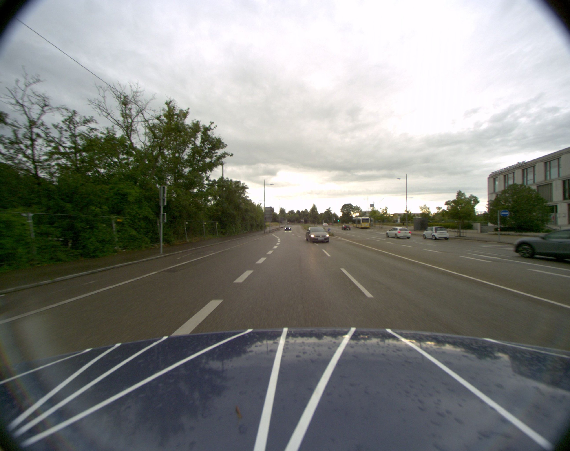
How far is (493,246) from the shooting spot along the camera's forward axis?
17057 millimetres

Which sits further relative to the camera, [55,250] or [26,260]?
[55,250]

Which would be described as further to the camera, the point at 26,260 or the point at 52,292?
the point at 26,260

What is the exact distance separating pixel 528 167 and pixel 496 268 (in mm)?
53198

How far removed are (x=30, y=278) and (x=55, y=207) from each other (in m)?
4.21

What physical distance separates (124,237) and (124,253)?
0.93 metres

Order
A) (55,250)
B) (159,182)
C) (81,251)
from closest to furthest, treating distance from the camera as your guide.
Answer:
(55,250), (81,251), (159,182)

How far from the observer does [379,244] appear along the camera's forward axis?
16558 mm

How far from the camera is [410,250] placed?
13167 millimetres

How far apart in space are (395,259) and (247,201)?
34.9 metres

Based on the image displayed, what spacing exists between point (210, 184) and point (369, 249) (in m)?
16.5

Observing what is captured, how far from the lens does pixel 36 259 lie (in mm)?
7569

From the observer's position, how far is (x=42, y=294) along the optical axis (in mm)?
5199

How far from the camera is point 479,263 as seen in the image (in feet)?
27.8

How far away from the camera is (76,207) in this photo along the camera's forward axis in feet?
32.5

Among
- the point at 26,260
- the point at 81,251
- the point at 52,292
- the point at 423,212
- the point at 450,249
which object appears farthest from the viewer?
the point at 423,212

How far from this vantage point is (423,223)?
40.4 metres

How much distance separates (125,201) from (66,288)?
8006 millimetres

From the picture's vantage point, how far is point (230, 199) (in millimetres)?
27182

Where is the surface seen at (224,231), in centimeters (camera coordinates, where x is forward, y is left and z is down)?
(2700, 826, 57)

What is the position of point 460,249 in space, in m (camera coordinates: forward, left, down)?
(14.51, -12.62, 1.56)

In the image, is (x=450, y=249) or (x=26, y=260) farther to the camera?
(x=450, y=249)

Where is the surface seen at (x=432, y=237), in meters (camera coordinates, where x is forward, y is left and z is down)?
(24.35, -17.82, 1.14)
